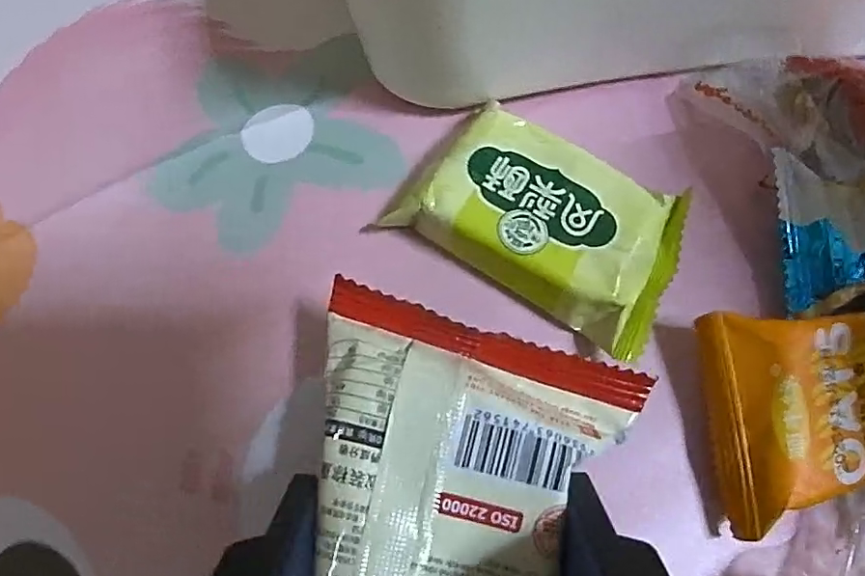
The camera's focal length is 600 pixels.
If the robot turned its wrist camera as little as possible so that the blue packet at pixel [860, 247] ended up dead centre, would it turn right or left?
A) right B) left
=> A
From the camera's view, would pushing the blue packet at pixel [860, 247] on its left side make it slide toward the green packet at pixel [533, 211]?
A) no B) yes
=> A
